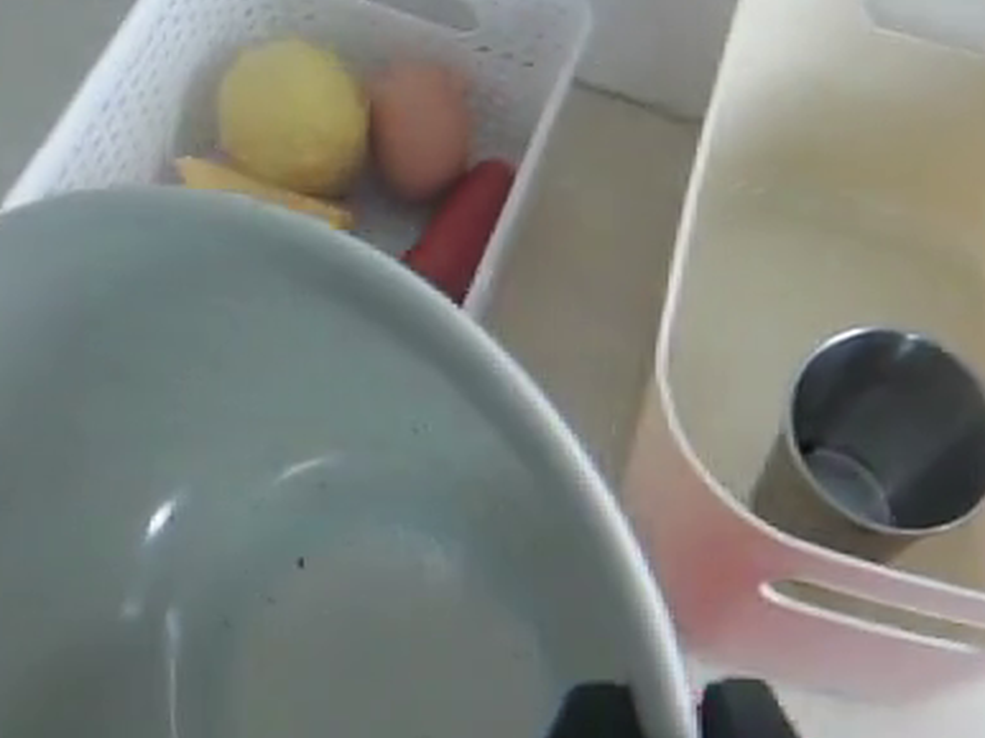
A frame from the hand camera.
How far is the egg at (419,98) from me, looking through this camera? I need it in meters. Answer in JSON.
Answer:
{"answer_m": 0.500}
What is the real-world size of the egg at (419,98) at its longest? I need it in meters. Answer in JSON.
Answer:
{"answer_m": 0.056}
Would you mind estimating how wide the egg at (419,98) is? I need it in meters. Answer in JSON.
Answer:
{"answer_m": 0.039}
